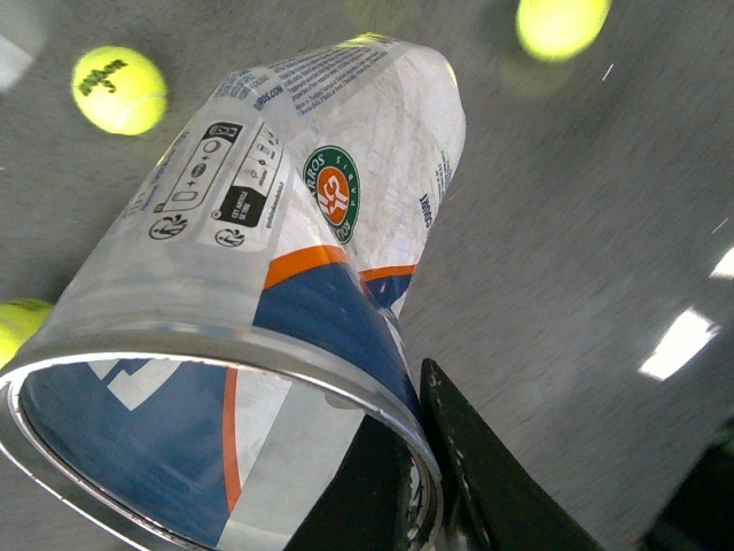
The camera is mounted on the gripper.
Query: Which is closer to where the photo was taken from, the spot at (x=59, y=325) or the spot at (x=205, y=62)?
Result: The spot at (x=59, y=325)
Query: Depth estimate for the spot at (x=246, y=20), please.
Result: 42.4 cm
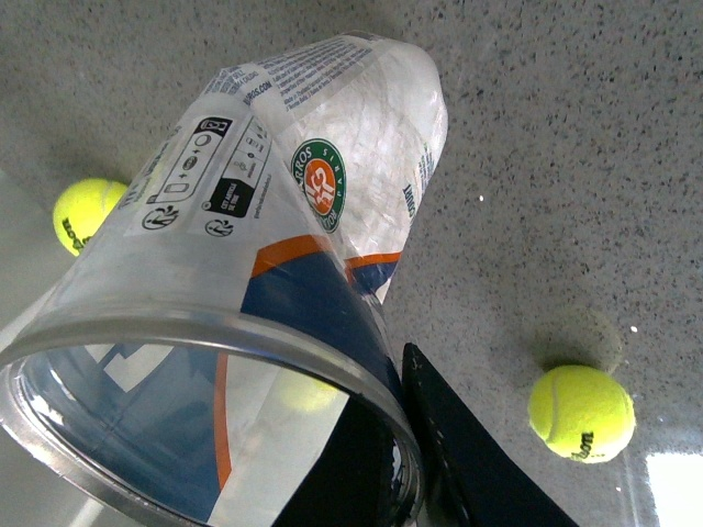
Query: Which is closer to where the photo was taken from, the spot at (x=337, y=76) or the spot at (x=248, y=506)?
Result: The spot at (x=248, y=506)
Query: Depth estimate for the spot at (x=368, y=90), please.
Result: 15.1 cm
